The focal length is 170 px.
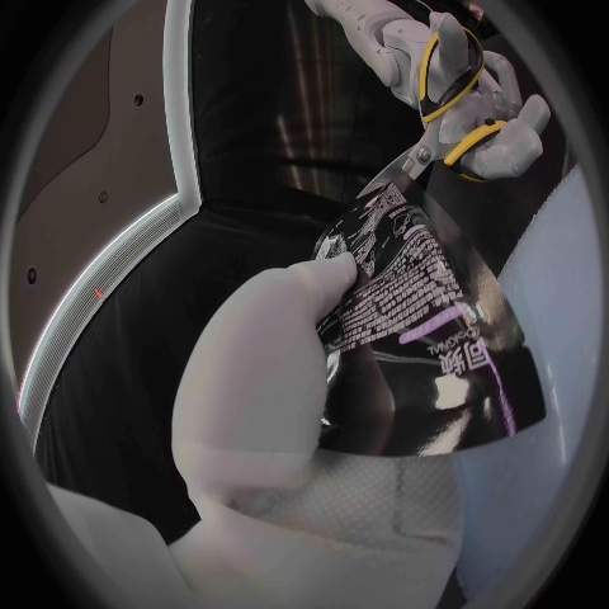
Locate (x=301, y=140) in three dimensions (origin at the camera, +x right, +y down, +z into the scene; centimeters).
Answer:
(-2.9, -74.7, 81.5)

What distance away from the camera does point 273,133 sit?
82.1 cm

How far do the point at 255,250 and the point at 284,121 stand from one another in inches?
25.19

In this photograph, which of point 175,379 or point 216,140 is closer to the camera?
point 175,379

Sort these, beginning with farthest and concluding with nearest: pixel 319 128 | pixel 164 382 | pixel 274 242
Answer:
pixel 274 242 > pixel 319 128 > pixel 164 382

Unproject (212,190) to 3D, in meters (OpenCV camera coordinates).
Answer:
(-0.751, -0.728, 1.152)

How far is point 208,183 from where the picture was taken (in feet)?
3.659

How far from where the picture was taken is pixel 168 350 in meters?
0.592

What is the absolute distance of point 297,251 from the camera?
1.002 metres

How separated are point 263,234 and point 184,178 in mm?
740

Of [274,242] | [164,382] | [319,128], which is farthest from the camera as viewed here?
[274,242]

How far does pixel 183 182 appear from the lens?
3.204 ft

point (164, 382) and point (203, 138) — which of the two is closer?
point (164, 382)

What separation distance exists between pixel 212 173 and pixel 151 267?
699mm

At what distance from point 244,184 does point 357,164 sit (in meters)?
0.767

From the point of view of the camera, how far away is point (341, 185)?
0.916m

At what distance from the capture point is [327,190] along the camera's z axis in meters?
0.961

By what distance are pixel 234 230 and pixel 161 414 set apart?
0.984 metres

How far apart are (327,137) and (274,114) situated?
0.329m

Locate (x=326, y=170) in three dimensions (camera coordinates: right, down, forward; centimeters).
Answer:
(11.7, -62.2, 88.7)

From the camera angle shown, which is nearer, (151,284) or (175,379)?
(175,379)

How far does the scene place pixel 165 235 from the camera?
986mm

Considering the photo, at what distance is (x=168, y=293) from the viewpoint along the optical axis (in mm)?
756
